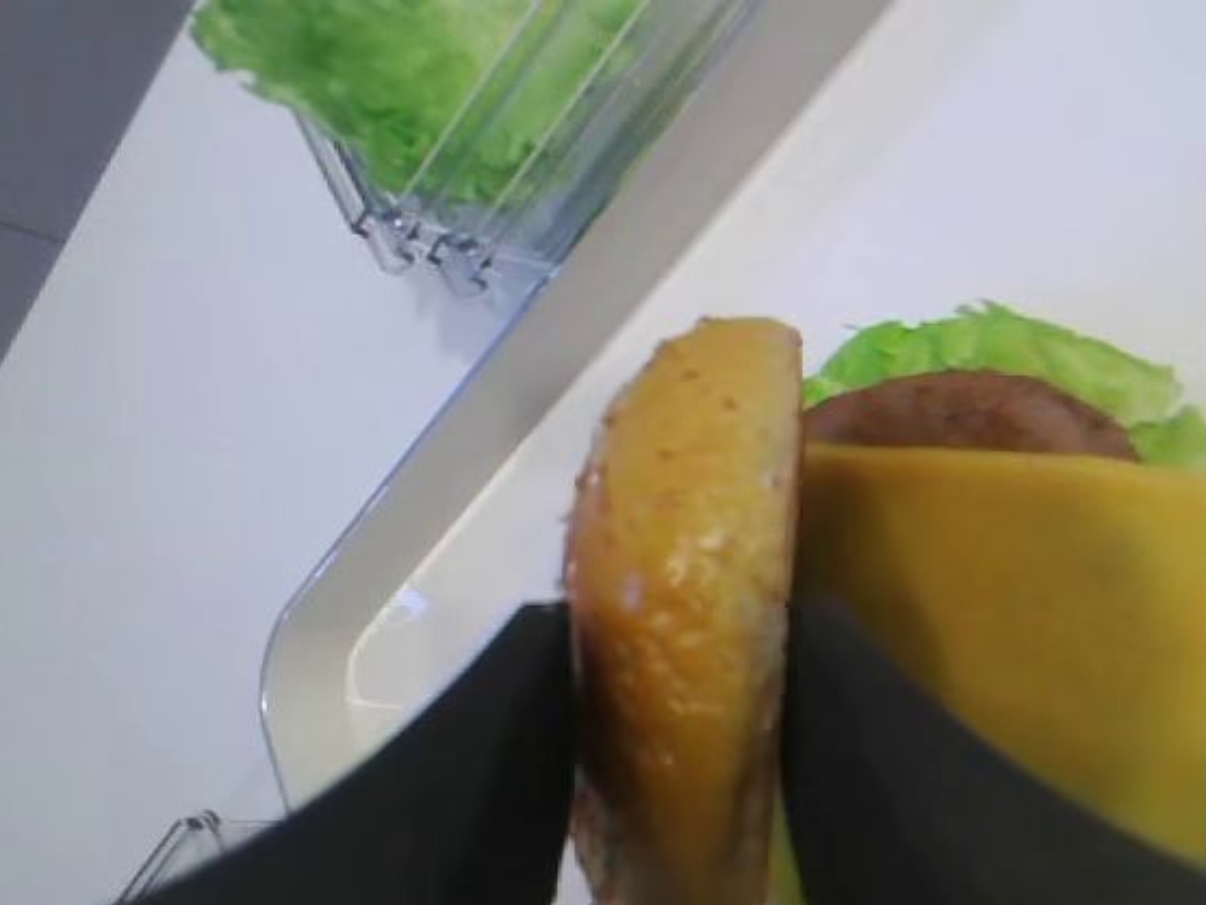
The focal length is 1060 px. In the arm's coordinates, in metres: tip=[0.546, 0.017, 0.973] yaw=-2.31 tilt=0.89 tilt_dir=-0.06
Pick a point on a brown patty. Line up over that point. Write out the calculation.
Brown patty: at (957, 411)
Spot straight below the gripper: (674, 717)
Offset right in the image ≈ 0.013 m
Offset up in the image ≈ 0.050 m
Image right, in the arm's axes = (cos(yaw), sin(yaw)) = (cos(-2.31), sin(-2.31)) = (-0.674, -0.739)
Image up, in the arm's axes = (-sin(yaw), cos(yaw)) = (0.739, -0.674)
Move = offset right × image right + offset up × image up = 0.013 × (-0.674, -0.739) + 0.050 × (0.739, -0.674) = (0.028, -0.043) m
Target = tip + move = (0.546, 0.017) + (0.028, -0.043) = (0.574, -0.026) m
Length of the move = √(0.028² + (-0.043)²) = 0.051 m
Lined up before the move (within 0.02 m)? 0.051 ≥ 0.02, so no
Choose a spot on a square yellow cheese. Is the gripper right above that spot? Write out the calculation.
Square yellow cheese: at (1033, 619)
Spot straight below the gripper: (674, 717)
Offset right in the image ≈ 0.021 m
Offset up in the image ≈ 0.016 m
Image right, in the arm's axes = (cos(yaw), sin(yaw)) = (cos(-2.31), sin(-2.31)) = (-0.674, -0.739)
Image up, in the arm's axes = (-sin(yaw), cos(yaw)) = (0.739, -0.674)
Move = offset right × image right + offset up × image up = 0.021 × (-0.674, -0.739) + 0.016 × (0.739, -0.674) = (-0.002, -0.026) m
Target = tip + move = (0.546, 0.017) + (-0.002, -0.026) = (0.544, -0.009) m
Length of the move = √((-0.002)² + (-0.026)²) = 0.026 m
Lined up (within 0.02 m)? 0.026 ≥ 0.02, so no
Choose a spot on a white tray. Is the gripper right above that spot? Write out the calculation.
White tray: at (341, 676)
Spot straight below the gripper: (674, 717)
Offset right in the image ≈ -0.226 m
Offset up in the image ≈ 0.024 m
Image right, in the arm's axes = (cos(yaw), sin(yaw)) = (cos(-2.31), sin(-2.31)) = (-0.674, -0.739)
Image up, in the arm's axes = (-sin(yaw), cos(yaw)) = (0.739, -0.674)
Move = offset right × image right + offset up × image up = -0.226 × (-0.674, -0.739) + 0.024 × (0.739, -0.674) = (0.170, 0.151) m
Target = tip + move = (0.546, 0.017) + (0.170, 0.151) = (0.716, 0.168) m
Length of the move = √(0.170² + 0.151²) = 0.227 m
Lined up (within 0.02 m)? 0.227 ≥ 0.02, so no
